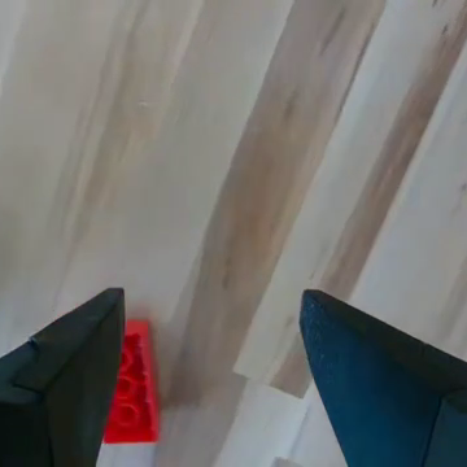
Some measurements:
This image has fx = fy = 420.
Say how far the tool tip is from the red block. Answer in cm. Just the number. -> 15
